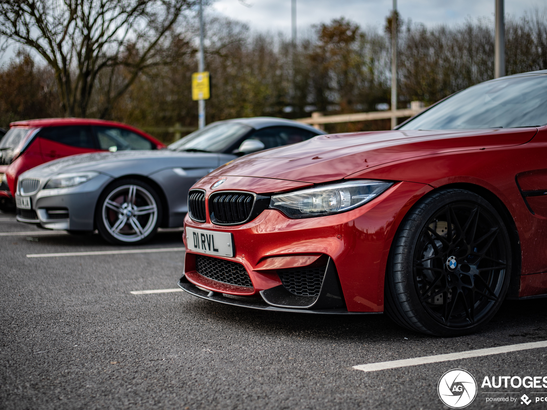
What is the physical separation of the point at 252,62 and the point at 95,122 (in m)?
19.8

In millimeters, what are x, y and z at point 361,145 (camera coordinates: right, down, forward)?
(513, -347, 3240)

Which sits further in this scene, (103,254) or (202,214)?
(103,254)

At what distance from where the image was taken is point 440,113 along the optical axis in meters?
4.32

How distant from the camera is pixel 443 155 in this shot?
2944mm

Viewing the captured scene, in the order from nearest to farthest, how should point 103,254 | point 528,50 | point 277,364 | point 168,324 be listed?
point 277,364 < point 168,324 < point 103,254 < point 528,50

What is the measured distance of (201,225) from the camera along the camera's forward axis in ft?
11.1

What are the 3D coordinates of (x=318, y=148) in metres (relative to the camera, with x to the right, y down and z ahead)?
(0.28, -0.35, 3.45)

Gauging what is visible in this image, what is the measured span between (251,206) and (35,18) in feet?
39.6

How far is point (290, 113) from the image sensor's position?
27.9 m

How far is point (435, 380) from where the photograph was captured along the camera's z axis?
2409mm

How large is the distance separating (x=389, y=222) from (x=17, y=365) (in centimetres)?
189

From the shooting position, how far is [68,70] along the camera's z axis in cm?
1466

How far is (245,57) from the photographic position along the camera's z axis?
27865 millimetres

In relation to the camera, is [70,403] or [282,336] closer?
[70,403]

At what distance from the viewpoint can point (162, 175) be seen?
6.20 meters

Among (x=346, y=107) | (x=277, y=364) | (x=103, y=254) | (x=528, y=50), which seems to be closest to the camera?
(x=277, y=364)

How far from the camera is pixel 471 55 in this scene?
1581 cm

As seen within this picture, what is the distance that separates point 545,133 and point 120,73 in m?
17.2

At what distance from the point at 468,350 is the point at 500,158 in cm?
104

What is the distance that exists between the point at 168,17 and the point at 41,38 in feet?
11.8

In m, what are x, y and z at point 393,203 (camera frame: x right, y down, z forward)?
(0.60, -0.01, 2.77)
